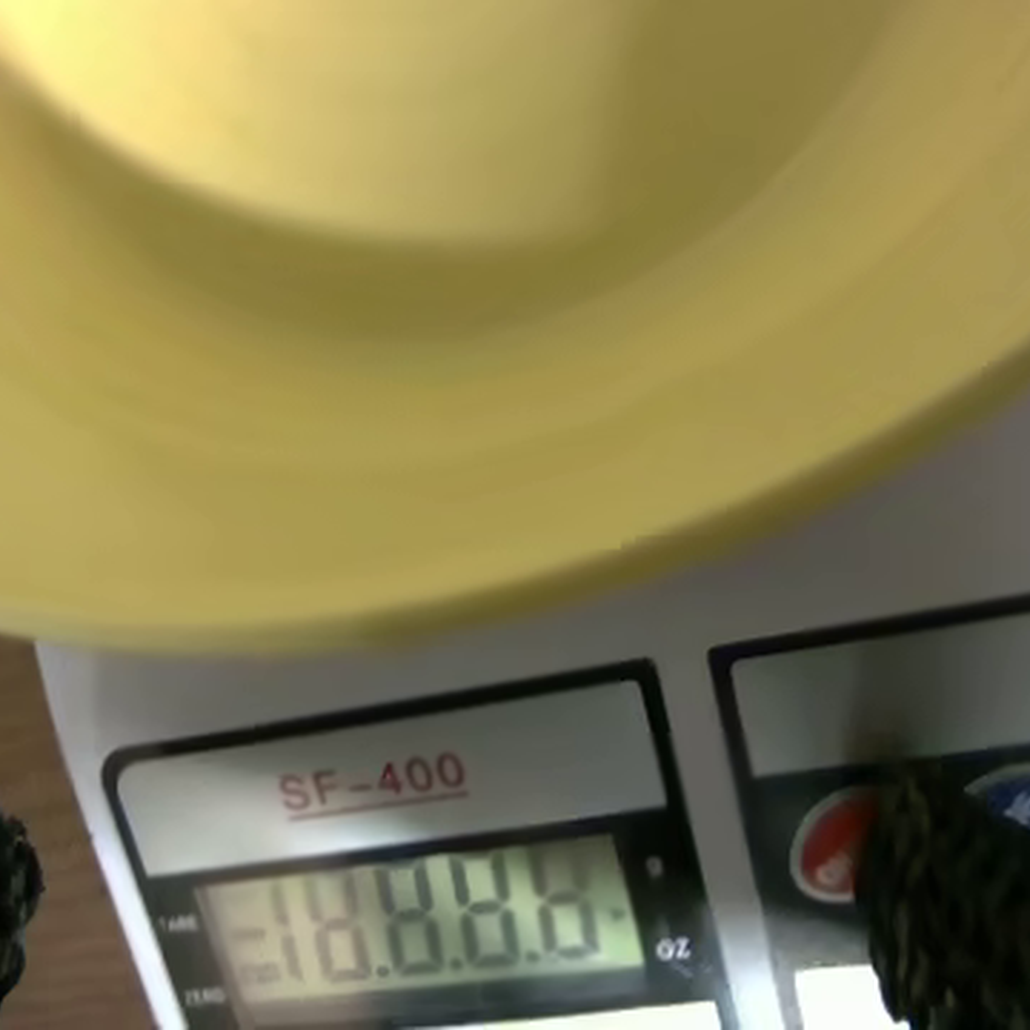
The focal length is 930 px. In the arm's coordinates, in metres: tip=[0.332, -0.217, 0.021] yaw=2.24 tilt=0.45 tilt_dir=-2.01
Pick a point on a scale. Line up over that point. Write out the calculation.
Scale: at (499, 828)
Spot straight below the gripper: (455, 811)
Error right in the image: about 0.005 m
Error up in the image: about -0.002 m
Image right, in the arm's axes = (cos(yaw), sin(yaw)) = (cos(2.24), sin(2.24)) = (-0.620, 0.784)
Image up, in the arm's axes = (-sin(yaw), cos(yaw)) = (-0.784, -0.620)
Move = error right * image right + error up * image up = 0.005 * (-0.620, 0.784) + (-0.002) * (-0.784, -0.620) = (-0.002, 0.005) m
Goal = tip + move = (0.332, -0.217) + (-0.002, 0.005) = (0.330, -0.212) m
Length of the move = sqrt((-0.002)^2 + 0.005^2) = 0.005 m
Lined up before moving (within 0.02 m)? 0.005 < 0.02, so yes
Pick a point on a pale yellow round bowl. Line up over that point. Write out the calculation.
Pale yellow round bowl: at (238, 327)
Spot straight below the gripper: (455, 811)
Error right in the image: about -0.014 m
Error up in the image: about 0.050 m
Image right, in the arm's axes = (cos(yaw), sin(yaw)) = (cos(2.24), sin(2.24)) = (-0.620, 0.784)
Image up, in the arm's axes = (-sin(yaw), cos(yaw)) = (-0.784, -0.620)
Move = error right * image right + error up * image up = -0.014 * (-0.620, 0.784) + 0.050 * (-0.784, -0.620) = (-0.031, -0.042) m
Goal = tip + move = (0.332, -0.217) + (-0.031, -0.042) = (0.301, -0.259) m
Length of the move = sqrt((-0.031)^2 + (-0.042)^2) = 0.052 m
Lined up before moving (within 0.02 m)? 0.052 >= 0.02, so no
